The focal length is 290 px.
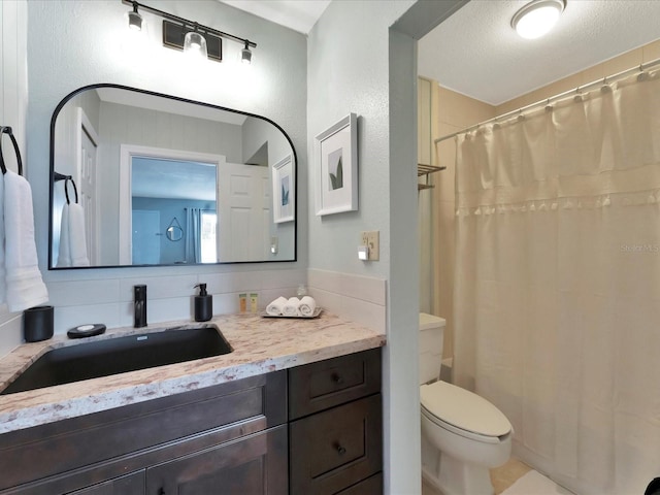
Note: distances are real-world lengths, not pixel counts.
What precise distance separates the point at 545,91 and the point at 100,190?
113 inches

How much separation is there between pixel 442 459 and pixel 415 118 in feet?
5.55

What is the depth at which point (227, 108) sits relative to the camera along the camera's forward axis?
1469 millimetres

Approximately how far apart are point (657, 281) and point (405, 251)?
1160 mm

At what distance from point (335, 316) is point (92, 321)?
1.00m

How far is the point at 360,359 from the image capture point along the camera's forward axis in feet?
3.52

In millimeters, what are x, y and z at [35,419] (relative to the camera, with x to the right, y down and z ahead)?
(-632, 369, 628)

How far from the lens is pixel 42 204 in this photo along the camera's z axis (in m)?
1.11

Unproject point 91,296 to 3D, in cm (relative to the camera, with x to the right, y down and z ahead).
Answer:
(-96, 20, 117)

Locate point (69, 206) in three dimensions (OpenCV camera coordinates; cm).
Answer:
(-103, -16, 115)

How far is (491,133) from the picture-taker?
1899 mm

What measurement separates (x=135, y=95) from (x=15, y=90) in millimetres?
385

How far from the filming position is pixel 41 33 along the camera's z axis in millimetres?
1124

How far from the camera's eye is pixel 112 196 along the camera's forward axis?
1.24 m

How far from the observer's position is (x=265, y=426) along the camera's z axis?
0.89m

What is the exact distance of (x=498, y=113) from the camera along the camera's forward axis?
2.47 metres

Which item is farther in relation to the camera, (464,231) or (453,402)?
(464,231)

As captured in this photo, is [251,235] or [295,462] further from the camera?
[251,235]

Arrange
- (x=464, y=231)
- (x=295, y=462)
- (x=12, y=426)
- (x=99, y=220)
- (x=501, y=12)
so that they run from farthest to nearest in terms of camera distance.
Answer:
(x=464, y=231) → (x=501, y=12) → (x=99, y=220) → (x=295, y=462) → (x=12, y=426)

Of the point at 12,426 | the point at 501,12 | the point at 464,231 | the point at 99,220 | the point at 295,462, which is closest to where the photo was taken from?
the point at 12,426

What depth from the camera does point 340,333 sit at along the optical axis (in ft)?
3.70

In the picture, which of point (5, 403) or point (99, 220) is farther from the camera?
point (99, 220)

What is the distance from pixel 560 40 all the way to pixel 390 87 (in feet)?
4.60
